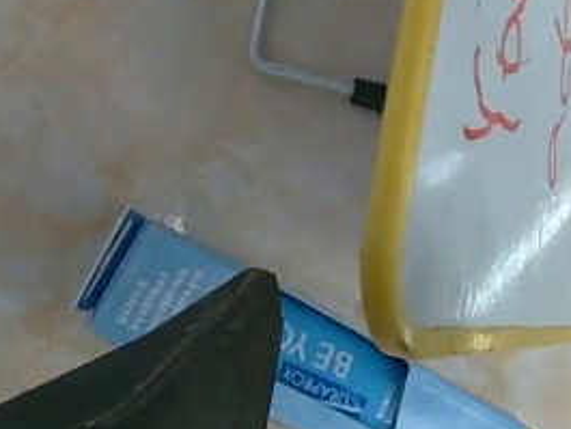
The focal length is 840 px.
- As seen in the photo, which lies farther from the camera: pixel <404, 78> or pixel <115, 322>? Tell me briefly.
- Checking pixel <404, 78> against pixel <115, 322>, the farther from the camera turns out to be pixel <115, 322>.
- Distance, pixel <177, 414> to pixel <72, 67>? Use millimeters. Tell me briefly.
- Between pixel <177, 414> and pixel <72, 67>, the distance is 219 mm.
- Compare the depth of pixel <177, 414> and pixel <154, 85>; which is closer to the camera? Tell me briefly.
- Pixel <177, 414> and pixel <154, 85> differ in depth, and the closer of them is pixel <177, 414>.
